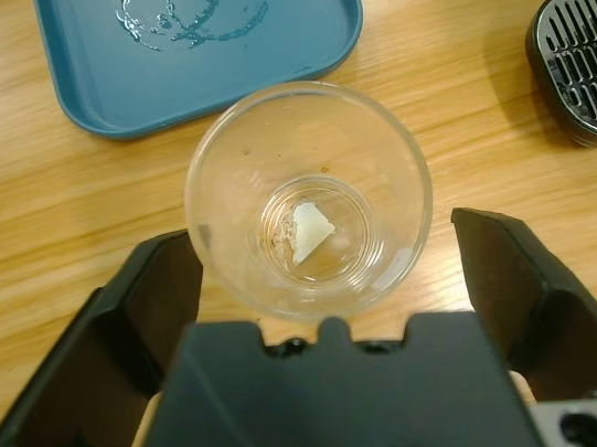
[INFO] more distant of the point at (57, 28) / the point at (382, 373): the point at (57, 28)
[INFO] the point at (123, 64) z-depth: 8 inches
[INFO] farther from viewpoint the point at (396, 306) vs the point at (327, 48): the point at (327, 48)
